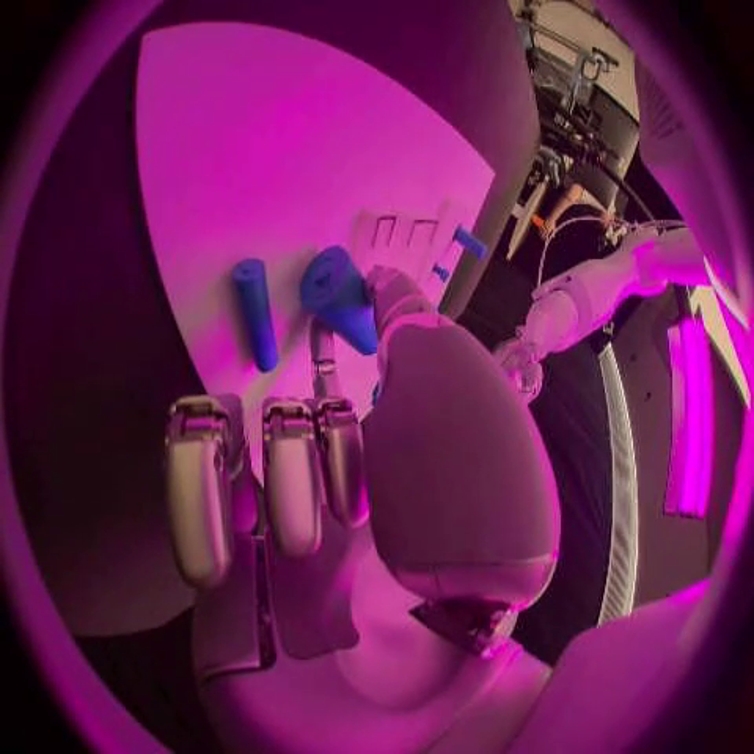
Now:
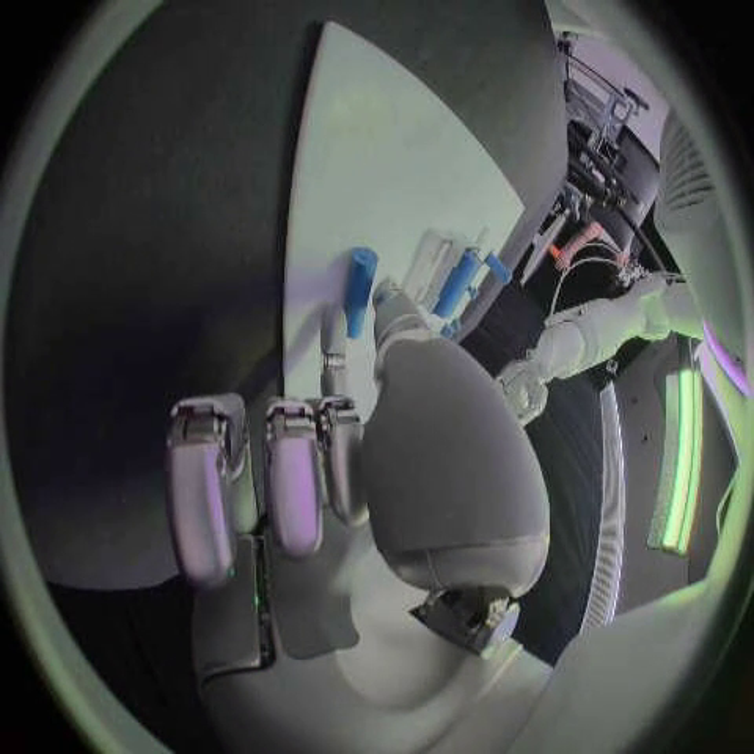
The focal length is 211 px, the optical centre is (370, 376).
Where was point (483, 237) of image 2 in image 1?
[444, 214]
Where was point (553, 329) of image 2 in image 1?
[542, 300]
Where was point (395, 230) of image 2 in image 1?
[310, 228]
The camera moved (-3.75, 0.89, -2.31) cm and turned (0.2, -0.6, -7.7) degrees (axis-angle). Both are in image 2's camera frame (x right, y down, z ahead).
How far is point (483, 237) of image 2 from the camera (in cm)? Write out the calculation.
Match in image 1: (444, 214)
Lens distortion: too large to triangulate
Depth by eye ≈ 20.9 cm
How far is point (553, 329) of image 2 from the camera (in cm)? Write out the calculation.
Match in image 1: (542, 300)
Lens distortion: too large to triangulate
Depth by eye ≈ 34.3 cm
